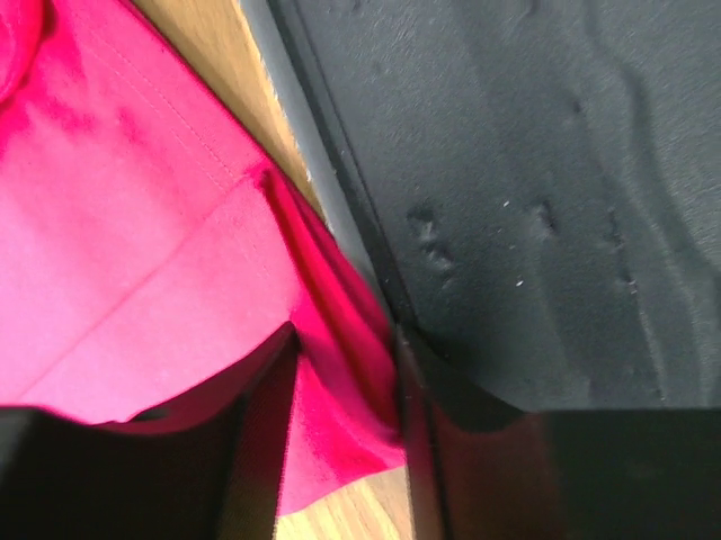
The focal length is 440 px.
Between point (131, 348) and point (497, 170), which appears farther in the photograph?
point (131, 348)

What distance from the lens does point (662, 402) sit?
11.6 centimetres

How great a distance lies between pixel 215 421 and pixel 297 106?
9.3 centimetres

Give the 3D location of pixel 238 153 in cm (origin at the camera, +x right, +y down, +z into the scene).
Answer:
(-3.9, -3.8, 13.7)

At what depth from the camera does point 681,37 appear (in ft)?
0.299

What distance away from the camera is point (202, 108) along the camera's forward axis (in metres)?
0.137

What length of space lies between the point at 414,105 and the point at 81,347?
7.27 inches

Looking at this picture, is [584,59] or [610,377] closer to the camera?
[584,59]

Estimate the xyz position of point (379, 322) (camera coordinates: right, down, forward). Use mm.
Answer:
(5, 14, 136)

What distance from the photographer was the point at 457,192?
11.8 cm

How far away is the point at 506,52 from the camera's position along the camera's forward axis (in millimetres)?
104

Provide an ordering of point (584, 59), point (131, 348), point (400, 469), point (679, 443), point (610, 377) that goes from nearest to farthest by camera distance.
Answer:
point (679, 443), point (584, 59), point (610, 377), point (400, 469), point (131, 348)

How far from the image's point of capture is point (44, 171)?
0.569 feet

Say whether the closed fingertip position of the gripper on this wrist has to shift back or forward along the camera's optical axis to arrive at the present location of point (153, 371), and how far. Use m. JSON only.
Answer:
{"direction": "forward", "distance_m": 0.038}

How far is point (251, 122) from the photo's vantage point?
13.4 cm

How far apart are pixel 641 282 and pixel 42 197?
0.215 m

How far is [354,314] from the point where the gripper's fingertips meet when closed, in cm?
1.8

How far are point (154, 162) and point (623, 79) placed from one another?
0.140 meters

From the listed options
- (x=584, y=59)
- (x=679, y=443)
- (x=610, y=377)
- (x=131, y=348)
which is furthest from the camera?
(x=131, y=348)

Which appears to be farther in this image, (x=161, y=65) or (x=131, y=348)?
(x=131, y=348)

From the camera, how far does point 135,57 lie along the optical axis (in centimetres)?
14.0

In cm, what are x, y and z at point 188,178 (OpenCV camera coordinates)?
(-5.9, -3.3, 14.7)

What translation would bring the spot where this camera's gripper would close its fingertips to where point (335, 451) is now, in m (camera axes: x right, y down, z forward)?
(-0.004, 0.045, 0.009)

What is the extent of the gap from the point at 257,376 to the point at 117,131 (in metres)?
0.112

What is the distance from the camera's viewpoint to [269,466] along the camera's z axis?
10.1 centimetres

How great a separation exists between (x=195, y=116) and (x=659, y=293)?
142mm

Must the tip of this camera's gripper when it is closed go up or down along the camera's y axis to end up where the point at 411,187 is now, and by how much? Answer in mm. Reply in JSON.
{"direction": "up", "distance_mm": 43}
